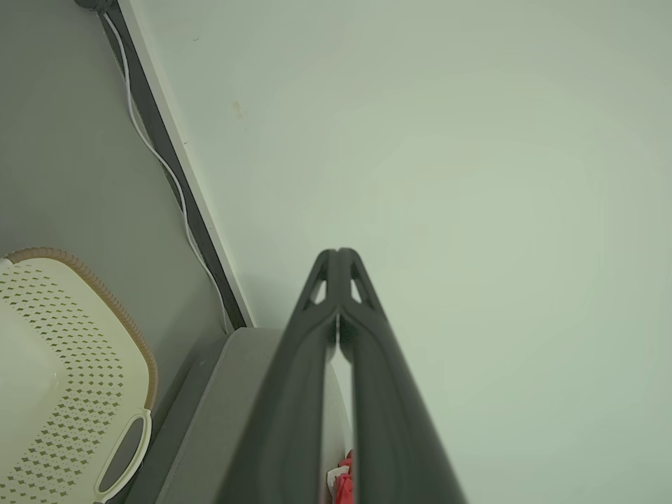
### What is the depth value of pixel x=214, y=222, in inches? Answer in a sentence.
Looking through the camera, pixel x=214, y=222 is about 28.0 inches away.

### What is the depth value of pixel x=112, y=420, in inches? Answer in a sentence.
Looking through the camera, pixel x=112, y=420 is about 16.5 inches away.

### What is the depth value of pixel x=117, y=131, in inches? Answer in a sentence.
Looking through the camera, pixel x=117, y=131 is about 20.2 inches away.

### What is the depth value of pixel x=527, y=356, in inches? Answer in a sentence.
Looking through the camera, pixel x=527, y=356 is about 32.3 inches away.

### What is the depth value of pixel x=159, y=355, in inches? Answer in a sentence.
Looking through the camera, pixel x=159, y=355 is about 23.7 inches away.

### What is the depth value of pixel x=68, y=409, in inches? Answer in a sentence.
Looking through the camera, pixel x=68, y=409 is about 16.8 inches away.

